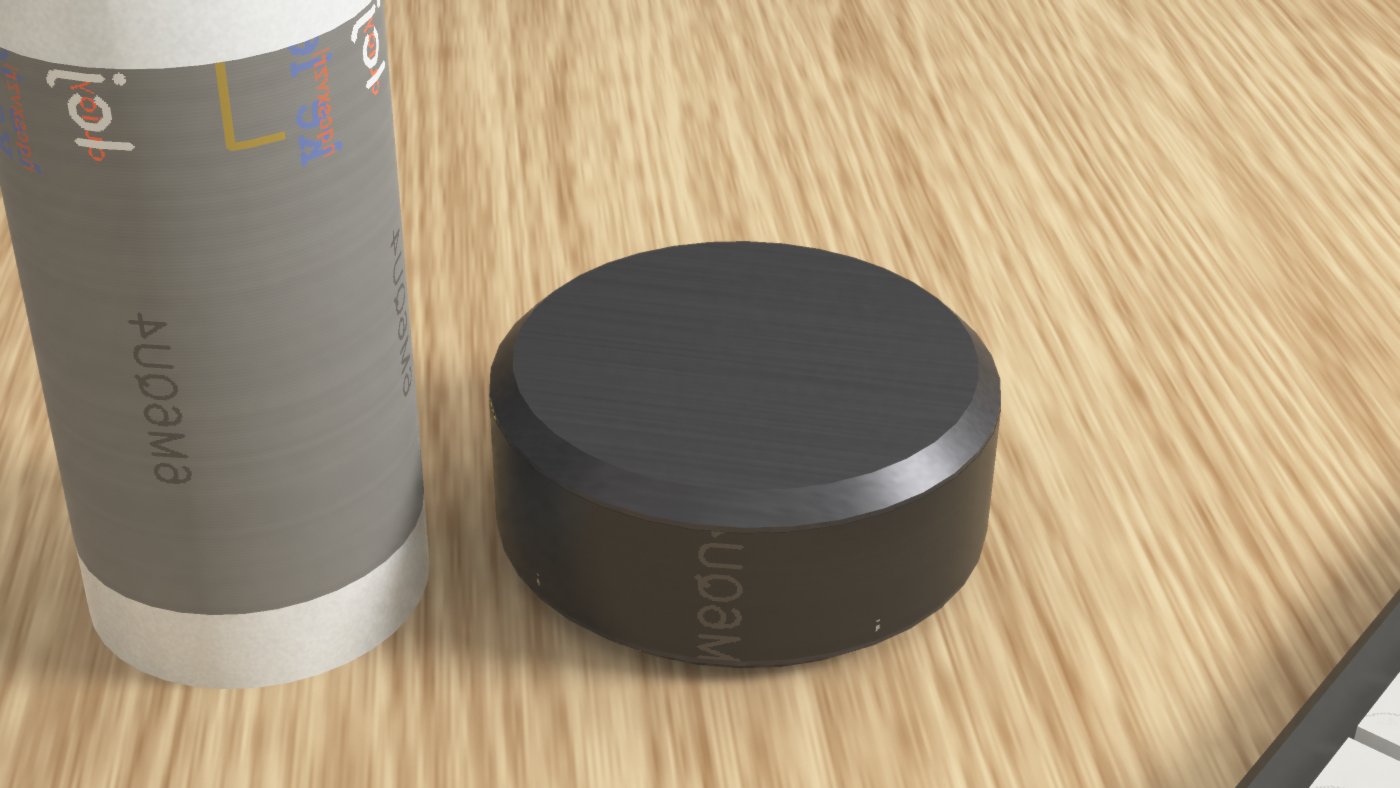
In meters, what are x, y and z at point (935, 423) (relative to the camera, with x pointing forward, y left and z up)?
(0.307, -0.037, -0.005)

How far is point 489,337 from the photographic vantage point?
39.4 centimetres

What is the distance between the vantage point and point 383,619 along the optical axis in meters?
0.313

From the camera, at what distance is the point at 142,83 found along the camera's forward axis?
0.817 ft

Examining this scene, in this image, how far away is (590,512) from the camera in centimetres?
29.8

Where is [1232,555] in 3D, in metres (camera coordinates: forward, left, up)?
(0.336, -0.092, -0.028)

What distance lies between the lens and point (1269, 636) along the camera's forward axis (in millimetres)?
318

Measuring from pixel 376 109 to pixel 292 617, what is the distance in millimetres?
80

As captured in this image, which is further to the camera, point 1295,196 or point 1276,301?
point 1295,196

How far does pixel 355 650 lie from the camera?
1.020 feet

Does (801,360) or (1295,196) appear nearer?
(801,360)

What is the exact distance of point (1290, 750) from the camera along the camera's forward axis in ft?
0.906

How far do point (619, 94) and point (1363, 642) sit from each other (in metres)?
0.256

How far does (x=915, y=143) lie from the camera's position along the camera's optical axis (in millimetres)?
470

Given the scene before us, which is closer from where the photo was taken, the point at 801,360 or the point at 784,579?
the point at 784,579

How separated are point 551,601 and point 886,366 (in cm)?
6.7

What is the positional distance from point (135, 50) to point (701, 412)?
4.15 inches

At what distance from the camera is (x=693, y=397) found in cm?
31.2

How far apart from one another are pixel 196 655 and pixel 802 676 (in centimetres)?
9.4

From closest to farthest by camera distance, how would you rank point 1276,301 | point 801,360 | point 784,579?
point 784,579, point 801,360, point 1276,301

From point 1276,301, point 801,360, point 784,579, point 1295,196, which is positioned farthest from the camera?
point 1295,196

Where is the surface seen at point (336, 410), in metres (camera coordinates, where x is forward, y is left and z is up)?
(0.287, 0.053, -0.002)
